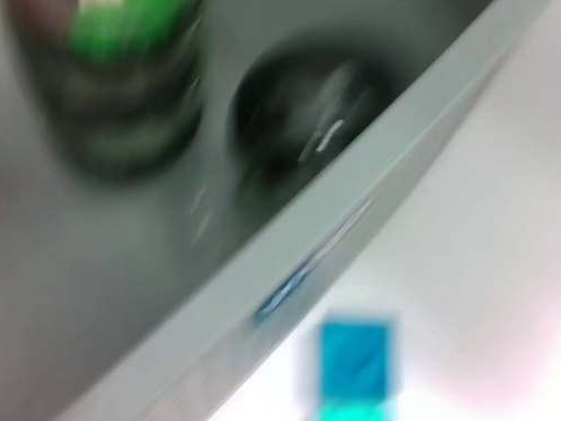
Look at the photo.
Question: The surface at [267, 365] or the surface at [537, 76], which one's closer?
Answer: surface at [267, 365]

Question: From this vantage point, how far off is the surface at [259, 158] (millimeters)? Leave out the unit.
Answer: 265

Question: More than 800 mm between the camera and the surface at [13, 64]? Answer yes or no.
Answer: No.

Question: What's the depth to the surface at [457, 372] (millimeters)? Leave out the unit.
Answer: 292

